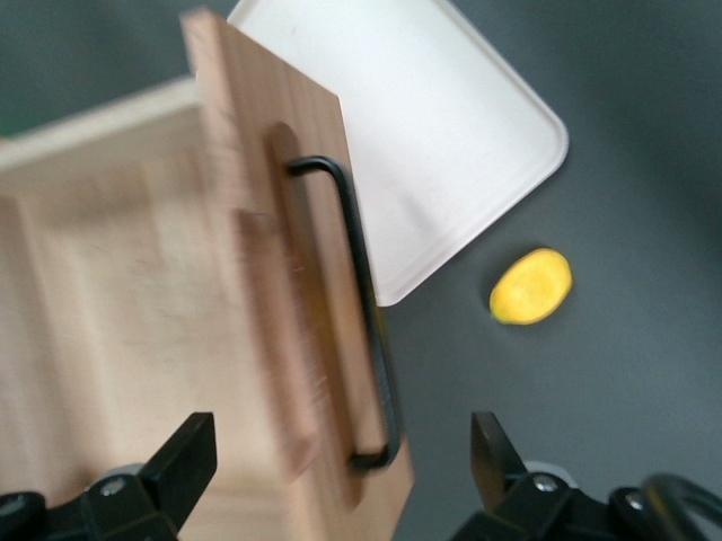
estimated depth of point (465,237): 46.2 cm
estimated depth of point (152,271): 33.1 cm
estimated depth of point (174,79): 56.4 cm
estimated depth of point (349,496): 21.3 cm
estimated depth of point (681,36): 38.1 cm
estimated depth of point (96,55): 60.1 cm
